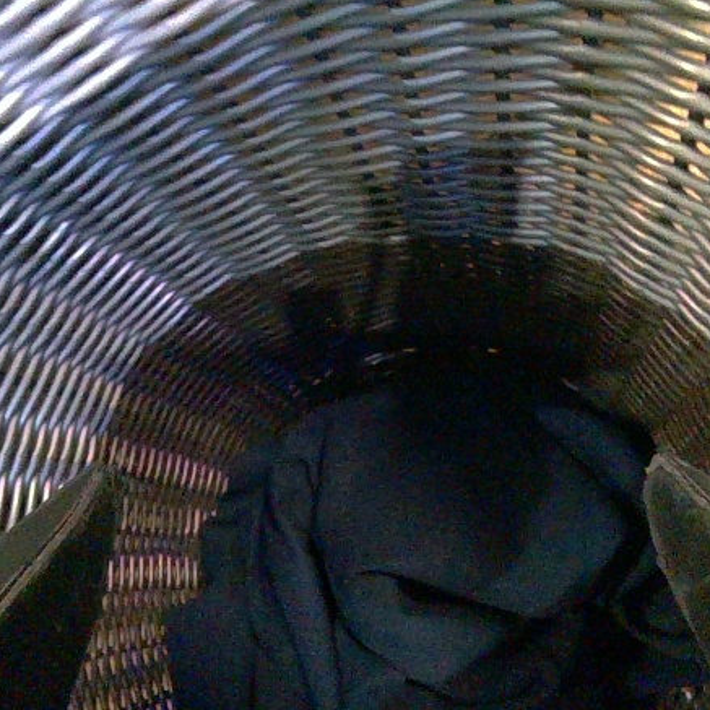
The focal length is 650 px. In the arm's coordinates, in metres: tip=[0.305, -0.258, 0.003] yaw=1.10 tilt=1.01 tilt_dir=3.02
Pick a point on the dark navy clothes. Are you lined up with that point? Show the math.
Dark navy clothes: pixel (424, 564)
Where the gripper would land if lowered straight down: (573, 559)
Offset right in the image: about -0.061 m
Offset up in the image: about -0.003 m
Image right, in the arm's axes = (cos(yaw), sin(yaw)) = (cos(1.10), sin(1.10)) = (0.454, 0.891)
Image up, in the arm's axes = (-sin(yaw), cos(yaw)) = (-0.891, 0.454)
Move = offset right * image right + offset up * image up = -0.061 * (0.454, 0.891) + (-0.003) * (-0.891, 0.454) = (-0.025, -0.056) m
Target = tip + move = (0.305, -0.258) + (-0.025, -0.056) = (0.280, -0.314) m
Distance to move = sqrt((-0.025)^2 + (-0.056)^2) = 0.061 m
Lined up (within 0.02 m)? 0.061 >= 0.02, so no
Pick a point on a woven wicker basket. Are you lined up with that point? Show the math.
Woven wicker basket: pixel (117, 223)
Where the gripper would land if lowered straight down: (573, 559)
Offset right in the image: about -0.144 m
Offset up in the image: about 0.127 m
Image right, in the arm's axes = (cos(yaw), sin(yaw)) = (cos(1.10), sin(1.10)) = (0.454, 0.891)
Image up, in the arm's axes = (-sin(yaw), cos(yaw)) = (-0.891, 0.454)
Move = offset right * image right + offset up * image up = -0.144 * (0.454, 0.891) + 0.127 * (-0.891, 0.454) = (-0.179, -0.071) m
Target = tip + move = (0.305, -0.258) + (-0.179, -0.071) = (0.126, -0.329) m
Distance to move = sqrt((-0.179)^2 + (-0.071)^2) = 0.193 m
Lined up (within 0.02 m)? 0.193 >= 0.02, so no
